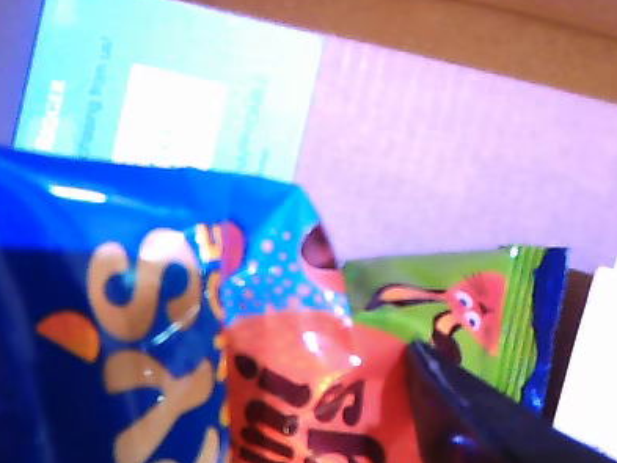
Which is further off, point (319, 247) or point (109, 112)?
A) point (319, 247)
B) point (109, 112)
B)
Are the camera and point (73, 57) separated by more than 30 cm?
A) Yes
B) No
B)
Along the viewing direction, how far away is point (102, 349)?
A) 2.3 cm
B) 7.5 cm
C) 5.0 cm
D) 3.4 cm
B)
